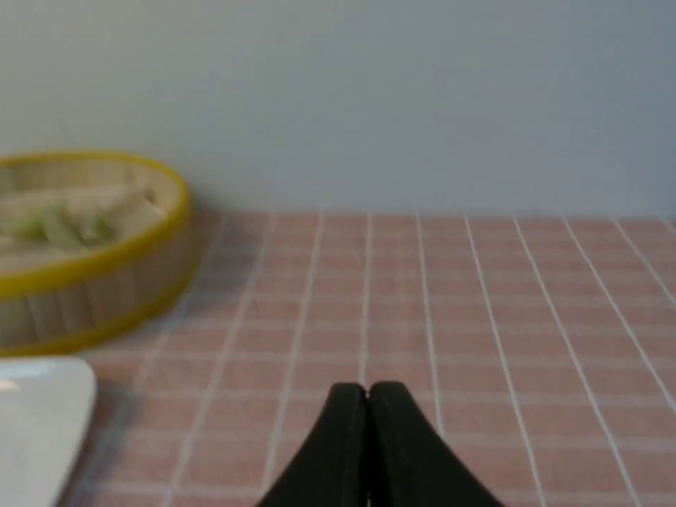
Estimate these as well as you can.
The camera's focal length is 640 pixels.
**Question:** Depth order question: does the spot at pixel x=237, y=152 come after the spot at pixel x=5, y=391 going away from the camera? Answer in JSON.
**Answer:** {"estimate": true}

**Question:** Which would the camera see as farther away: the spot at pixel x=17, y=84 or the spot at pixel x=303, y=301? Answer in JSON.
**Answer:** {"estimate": "spot at pixel x=17, y=84"}

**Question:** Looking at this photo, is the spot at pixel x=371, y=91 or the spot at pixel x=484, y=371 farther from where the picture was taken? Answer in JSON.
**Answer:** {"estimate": "spot at pixel x=371, y=91"}

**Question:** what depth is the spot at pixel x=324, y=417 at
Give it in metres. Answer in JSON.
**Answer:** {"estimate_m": 0.100}

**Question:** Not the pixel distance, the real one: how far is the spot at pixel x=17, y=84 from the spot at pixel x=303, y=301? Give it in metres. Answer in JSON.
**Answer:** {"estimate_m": 0.355}

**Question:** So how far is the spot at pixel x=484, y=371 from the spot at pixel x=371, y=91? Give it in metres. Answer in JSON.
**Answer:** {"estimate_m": 0.297}

